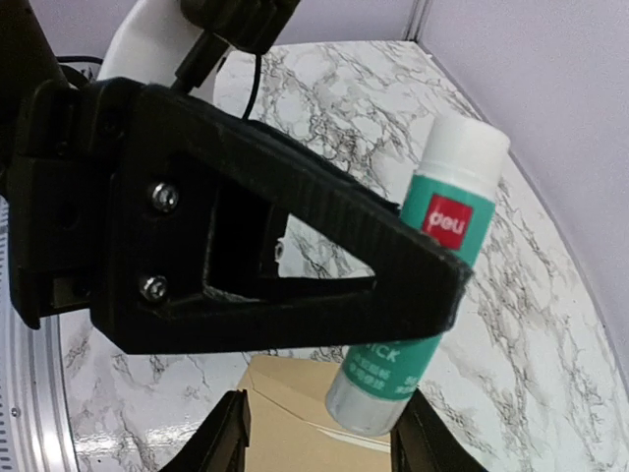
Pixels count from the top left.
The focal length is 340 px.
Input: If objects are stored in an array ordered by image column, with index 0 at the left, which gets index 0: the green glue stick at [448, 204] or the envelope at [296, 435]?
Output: The envelope
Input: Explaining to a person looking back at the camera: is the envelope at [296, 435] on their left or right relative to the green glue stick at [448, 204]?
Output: Right
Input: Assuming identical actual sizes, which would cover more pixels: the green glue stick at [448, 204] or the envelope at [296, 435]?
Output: The green glue stick
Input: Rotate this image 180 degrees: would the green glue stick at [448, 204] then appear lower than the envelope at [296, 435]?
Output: Yes
